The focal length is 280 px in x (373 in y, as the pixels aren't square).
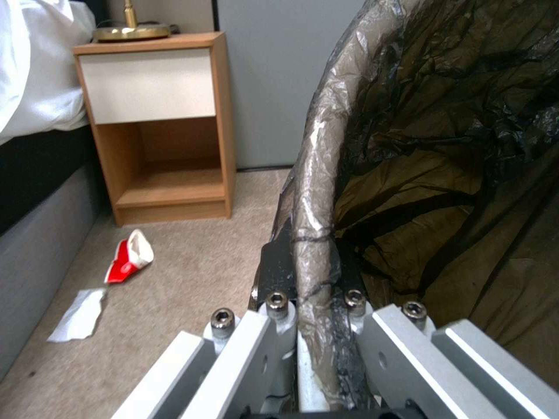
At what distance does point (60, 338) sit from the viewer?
2.137 feet

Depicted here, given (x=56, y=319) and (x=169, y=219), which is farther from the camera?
(x=169, y=219)

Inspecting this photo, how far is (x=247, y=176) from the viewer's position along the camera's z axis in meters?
1.222

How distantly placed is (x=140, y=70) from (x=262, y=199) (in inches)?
20.04

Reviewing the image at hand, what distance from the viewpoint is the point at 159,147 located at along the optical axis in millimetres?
1172

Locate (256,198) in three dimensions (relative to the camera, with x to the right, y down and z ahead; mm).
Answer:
(-83, -41, 1091)

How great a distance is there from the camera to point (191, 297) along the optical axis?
73.6 centimetres

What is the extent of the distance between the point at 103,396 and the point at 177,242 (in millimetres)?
404

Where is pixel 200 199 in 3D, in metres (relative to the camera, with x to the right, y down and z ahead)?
(-0.269, -0.035, 0.988)

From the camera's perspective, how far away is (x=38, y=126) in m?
0.653

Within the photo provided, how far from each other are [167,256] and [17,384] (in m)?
0.378

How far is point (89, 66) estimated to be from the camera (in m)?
0.763

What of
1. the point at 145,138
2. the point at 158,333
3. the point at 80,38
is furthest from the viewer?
the point at 145,138

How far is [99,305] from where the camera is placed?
719 millimetres

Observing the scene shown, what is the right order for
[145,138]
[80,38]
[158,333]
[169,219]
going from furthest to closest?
[145,138], [169,219], [80,38], [158,333]

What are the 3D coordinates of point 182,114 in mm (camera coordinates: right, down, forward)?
(-286, -220, 848)

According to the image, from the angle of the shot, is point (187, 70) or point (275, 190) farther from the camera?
point (275, 190)

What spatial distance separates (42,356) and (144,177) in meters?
0.571

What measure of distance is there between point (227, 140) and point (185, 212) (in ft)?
0.788

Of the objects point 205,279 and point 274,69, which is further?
point 274,69

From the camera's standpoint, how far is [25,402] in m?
0.547

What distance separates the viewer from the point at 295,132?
1212 millimetres

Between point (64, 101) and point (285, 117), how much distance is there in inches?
29.21
